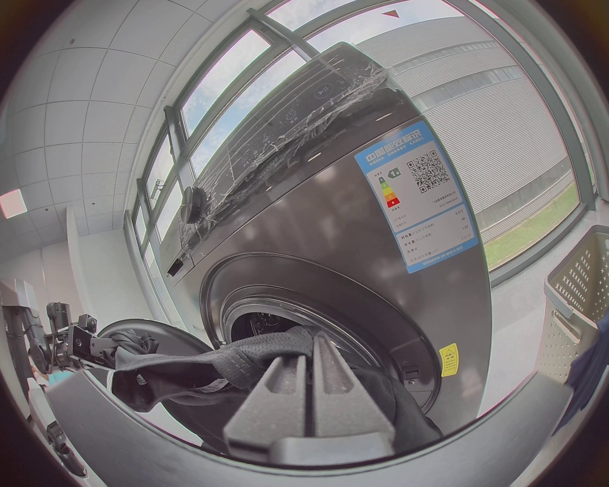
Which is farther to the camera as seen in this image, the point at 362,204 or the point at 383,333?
the point at 383,333

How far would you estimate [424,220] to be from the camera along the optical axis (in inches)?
4.42

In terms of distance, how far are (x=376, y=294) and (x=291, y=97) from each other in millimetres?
211

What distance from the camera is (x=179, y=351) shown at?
26.8cm

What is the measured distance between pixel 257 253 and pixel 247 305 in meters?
0.093

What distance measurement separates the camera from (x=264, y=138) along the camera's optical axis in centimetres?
15.0

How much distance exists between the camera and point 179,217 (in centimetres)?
27.4

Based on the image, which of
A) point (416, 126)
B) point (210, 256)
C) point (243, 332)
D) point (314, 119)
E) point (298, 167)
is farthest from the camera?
point (243, 332)

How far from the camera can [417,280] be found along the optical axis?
124mm

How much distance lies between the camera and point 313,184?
14.5 cm

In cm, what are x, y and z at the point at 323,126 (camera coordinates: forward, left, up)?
(12.4, -1.6, 10.1)

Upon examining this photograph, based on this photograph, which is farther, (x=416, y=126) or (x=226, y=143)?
(x=226, y=143)

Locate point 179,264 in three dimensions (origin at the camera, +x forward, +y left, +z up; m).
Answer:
(0.304, 0.273, -0.047)

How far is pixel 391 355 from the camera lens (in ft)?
0.511

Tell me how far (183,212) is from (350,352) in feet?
1.038

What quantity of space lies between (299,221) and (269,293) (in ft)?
0.365

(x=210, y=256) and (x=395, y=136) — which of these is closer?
(x=395, y=136)

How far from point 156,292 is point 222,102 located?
3.380 meters

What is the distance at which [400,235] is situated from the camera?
0.403 ft

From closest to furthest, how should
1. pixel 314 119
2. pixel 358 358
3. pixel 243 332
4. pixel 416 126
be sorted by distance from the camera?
pixel 416 126, pixel 314 119, pixel 358 358, pixel 243 332

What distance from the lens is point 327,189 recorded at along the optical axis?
5.55 inches

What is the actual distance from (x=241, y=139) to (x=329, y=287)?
0.645 feet

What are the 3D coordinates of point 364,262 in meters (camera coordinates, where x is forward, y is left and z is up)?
(0.142, -0.053, -0.018)
